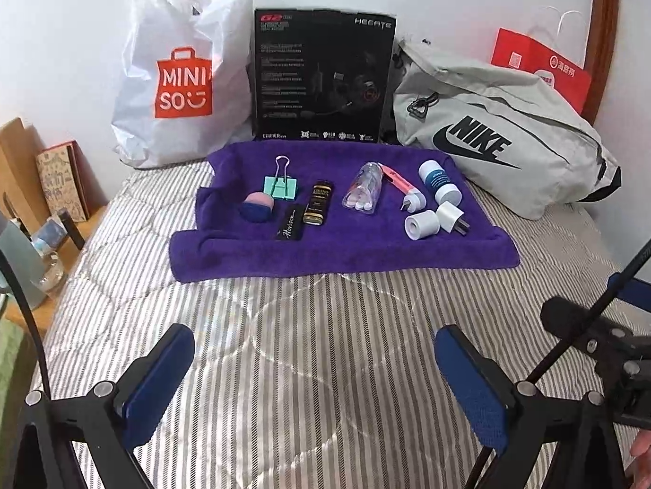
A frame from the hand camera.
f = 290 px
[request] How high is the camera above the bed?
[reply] 9.2 inches
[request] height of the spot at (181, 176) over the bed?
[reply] 0.0 inches
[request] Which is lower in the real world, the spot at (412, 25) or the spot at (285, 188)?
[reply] the spot at (285, 188)
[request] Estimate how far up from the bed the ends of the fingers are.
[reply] 4.5 inches
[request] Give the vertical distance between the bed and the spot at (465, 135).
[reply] 3.2 inches
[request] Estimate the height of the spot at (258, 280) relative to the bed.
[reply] 0.0 inches
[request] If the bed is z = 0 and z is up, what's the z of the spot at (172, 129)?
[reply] 3.0 inches
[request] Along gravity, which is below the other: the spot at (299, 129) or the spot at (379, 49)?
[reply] the spot at (299, 129)
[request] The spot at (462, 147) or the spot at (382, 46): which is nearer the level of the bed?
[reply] the spot at (462, 147)
